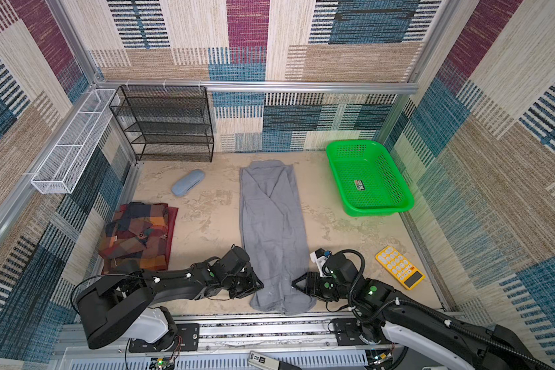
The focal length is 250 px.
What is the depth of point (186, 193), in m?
1.085
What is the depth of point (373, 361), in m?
0.720
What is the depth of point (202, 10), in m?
0.778
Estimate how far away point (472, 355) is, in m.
0.457
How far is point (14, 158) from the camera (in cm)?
62.0
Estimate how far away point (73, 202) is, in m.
0.833
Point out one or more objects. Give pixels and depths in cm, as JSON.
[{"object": "green plastic basket", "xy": [367, 183], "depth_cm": 111.5}, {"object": "multicolour patchwork folded shirt", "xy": [117, 232], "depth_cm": 91.9}, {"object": "blue fabric glasses case", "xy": [194, 177], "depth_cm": 111.3}, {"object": "white wire mesh basket", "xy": [60, 169], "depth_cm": 72.0}, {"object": "black wire mesh shelf", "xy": [161, 124], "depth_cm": 113.8}]
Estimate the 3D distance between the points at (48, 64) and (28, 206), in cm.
41.3
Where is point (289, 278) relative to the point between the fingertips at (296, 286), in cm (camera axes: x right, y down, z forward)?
-2.1, -1.9, 1.8
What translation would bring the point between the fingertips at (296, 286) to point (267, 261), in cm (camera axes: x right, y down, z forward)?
-9.0, -6.1, 5.9
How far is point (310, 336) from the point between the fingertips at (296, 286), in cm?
14.2
